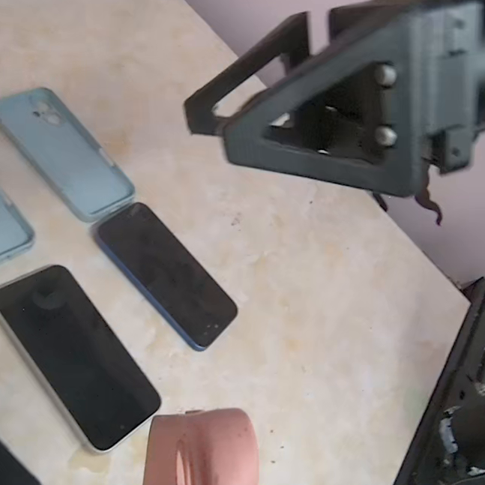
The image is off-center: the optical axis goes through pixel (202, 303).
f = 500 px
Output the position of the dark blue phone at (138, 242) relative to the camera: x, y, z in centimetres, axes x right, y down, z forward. (-6.9, -4.3, 48.4)
